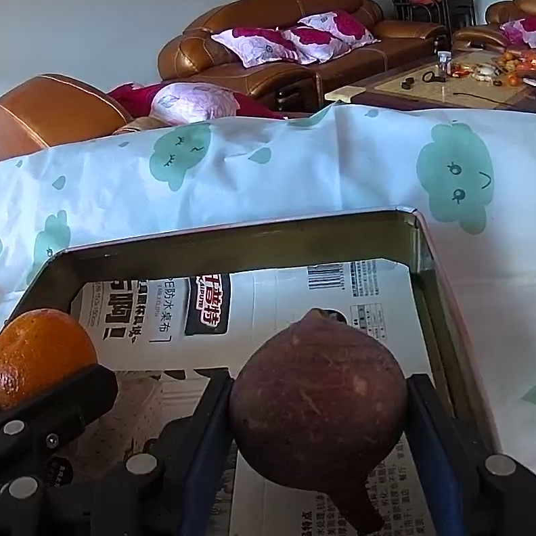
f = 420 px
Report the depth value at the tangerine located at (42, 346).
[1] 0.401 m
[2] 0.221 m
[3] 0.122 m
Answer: [3] 0.122 m
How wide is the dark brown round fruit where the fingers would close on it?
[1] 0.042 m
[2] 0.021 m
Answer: [1] 0.042 m
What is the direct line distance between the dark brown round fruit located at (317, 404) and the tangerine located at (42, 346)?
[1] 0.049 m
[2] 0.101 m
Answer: [2] 0.101 m
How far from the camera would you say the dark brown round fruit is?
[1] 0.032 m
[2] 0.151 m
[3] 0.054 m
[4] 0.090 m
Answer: [4] 0.090 m
